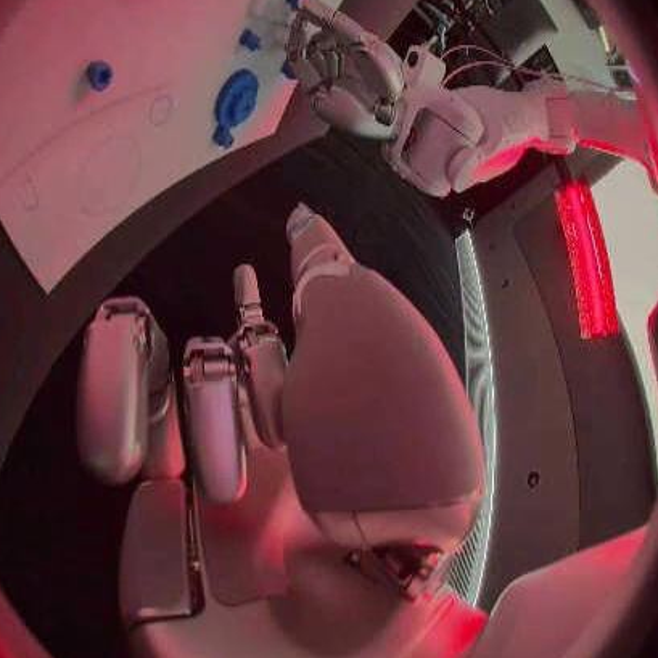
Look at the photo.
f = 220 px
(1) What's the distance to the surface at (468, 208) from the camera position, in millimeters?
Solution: The camera is 2264 millimeters from the surface at (468, 208).
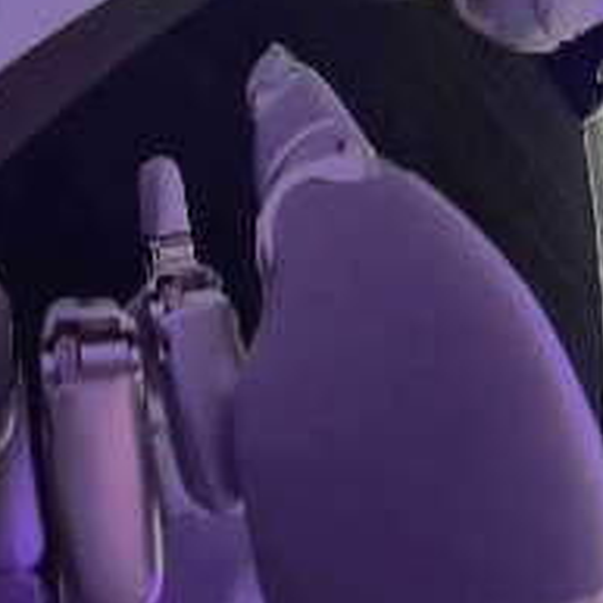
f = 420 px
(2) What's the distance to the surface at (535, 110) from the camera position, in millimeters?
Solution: The camera is 1786 millimeters from the surface at (535, 110).
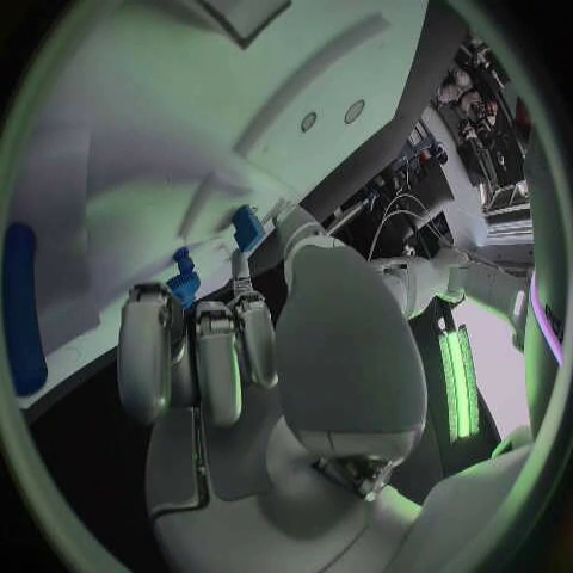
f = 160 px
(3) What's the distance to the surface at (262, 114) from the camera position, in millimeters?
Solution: The camera is 65 millimeters from the surface at (262, 114).
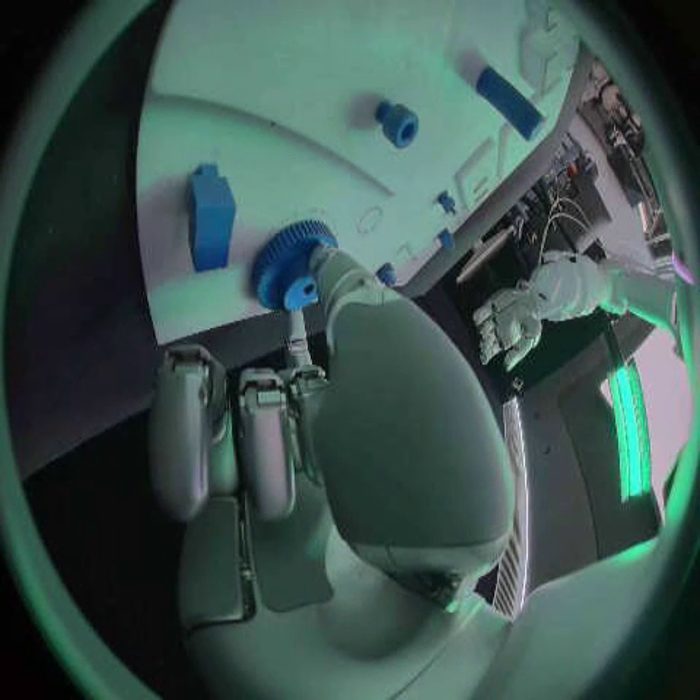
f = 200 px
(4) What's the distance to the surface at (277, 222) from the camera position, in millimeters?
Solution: The camera is 94 millimeters from the surface at (277, 222).
